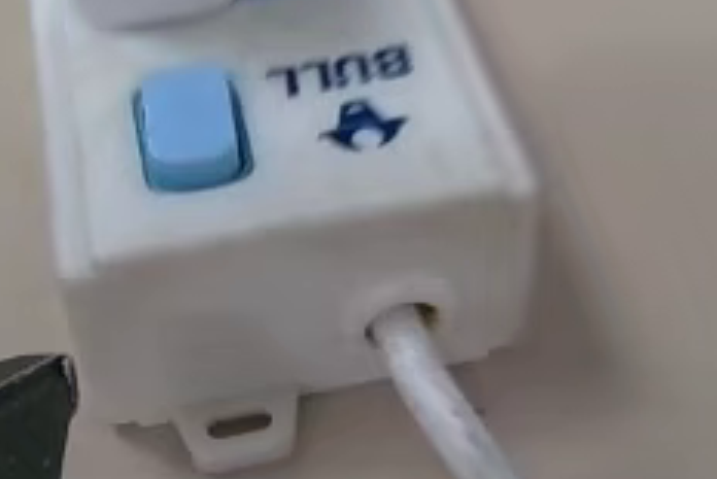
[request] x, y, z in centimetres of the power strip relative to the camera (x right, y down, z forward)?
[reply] (-0.8, -1.8, 14.2)
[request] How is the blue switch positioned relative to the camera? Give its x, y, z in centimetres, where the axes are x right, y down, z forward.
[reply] (-1.9, -1.7, 13.8)
